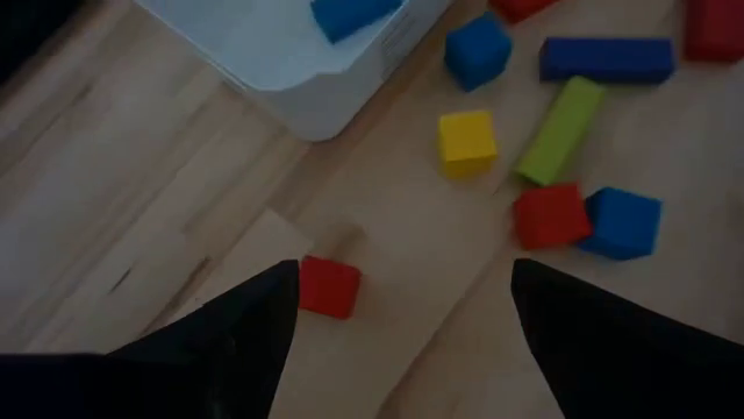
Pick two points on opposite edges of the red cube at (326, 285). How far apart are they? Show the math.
Actual span ≈ 2.9 cm
Endpoints: (320, 313), (333, 261)
Span in the image = √((333 − 320)² + (313 − 261)²) = 54 px
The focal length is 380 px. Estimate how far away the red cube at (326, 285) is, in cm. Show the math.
Depth = focal length × actual span / span in the image = 380 × 2.9 / 54 = 20.4 cm
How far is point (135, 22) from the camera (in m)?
0.306
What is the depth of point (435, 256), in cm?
23.2
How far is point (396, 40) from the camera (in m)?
0.233
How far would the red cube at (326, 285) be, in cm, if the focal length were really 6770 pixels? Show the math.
Depth = focal length × actual span / span in the image = 6770 × 2.9 / 54 = 363.6 cm
